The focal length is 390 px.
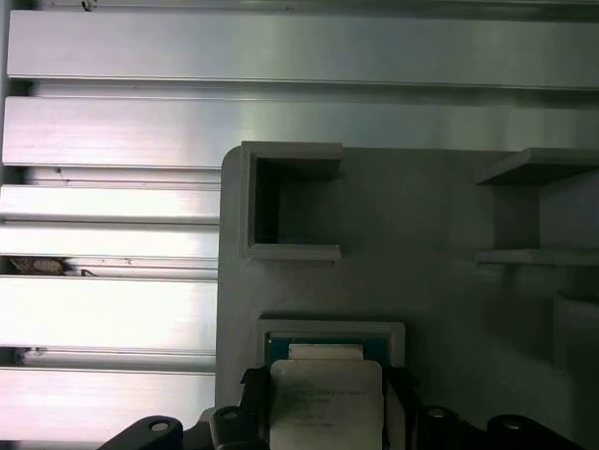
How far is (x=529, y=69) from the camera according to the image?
0.568 ft

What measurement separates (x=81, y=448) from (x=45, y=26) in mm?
188

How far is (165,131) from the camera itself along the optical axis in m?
0.17

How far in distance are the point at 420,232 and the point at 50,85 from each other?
0.18 meters

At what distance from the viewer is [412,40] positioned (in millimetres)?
175

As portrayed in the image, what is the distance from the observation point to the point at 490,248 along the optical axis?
0.16 meters

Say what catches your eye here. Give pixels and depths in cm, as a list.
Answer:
- slatted metal table (106, 317): 17.0 cm

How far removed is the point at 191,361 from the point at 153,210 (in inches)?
2.66

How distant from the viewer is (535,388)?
0.16 meters

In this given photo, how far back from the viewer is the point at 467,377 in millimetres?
160

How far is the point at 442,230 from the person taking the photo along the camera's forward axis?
0.535 ft

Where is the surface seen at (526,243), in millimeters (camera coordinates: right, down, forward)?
(95, 8, 162)

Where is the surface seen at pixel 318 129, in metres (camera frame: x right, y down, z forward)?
(0.008, -0.042, 0.173)

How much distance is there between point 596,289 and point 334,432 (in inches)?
4.88

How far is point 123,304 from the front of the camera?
0.17m
